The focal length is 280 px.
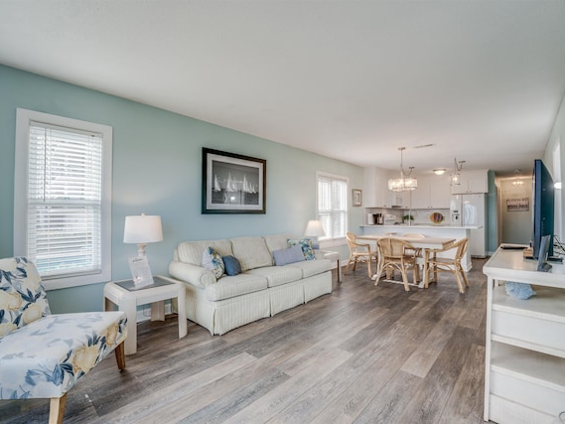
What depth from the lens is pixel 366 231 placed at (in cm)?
730

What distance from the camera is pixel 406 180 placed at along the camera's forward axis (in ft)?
18.1

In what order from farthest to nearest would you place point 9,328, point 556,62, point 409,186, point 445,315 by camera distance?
point 409,186 > point 445,315 > point 556,62 > point 9,328

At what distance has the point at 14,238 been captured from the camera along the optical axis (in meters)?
2.51

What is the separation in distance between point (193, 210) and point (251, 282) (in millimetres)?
1316

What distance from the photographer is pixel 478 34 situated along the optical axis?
6.32ft

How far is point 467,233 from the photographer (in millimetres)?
5986

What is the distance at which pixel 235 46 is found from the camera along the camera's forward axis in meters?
2.14

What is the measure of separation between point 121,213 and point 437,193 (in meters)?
8.40

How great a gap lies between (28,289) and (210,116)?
2.60 metres

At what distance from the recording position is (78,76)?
2.67 m

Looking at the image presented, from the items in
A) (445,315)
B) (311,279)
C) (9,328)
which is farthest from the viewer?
(311,279)

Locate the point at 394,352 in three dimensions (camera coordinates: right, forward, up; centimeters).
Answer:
(100, 246, -124)

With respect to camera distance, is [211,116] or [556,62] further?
[211,116]

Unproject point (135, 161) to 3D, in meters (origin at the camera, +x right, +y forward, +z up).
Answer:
(-1.66, 3.24, 0.57)

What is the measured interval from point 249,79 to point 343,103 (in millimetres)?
1137

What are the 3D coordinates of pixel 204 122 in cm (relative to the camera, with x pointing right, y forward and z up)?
(-108, 391, 123)

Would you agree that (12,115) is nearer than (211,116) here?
Yes

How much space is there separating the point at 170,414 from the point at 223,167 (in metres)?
3.01

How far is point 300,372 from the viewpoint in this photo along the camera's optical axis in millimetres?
2157

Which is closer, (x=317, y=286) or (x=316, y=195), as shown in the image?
(x=317, y=286)

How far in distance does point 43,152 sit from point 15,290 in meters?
1.33

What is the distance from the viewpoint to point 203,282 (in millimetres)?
2955
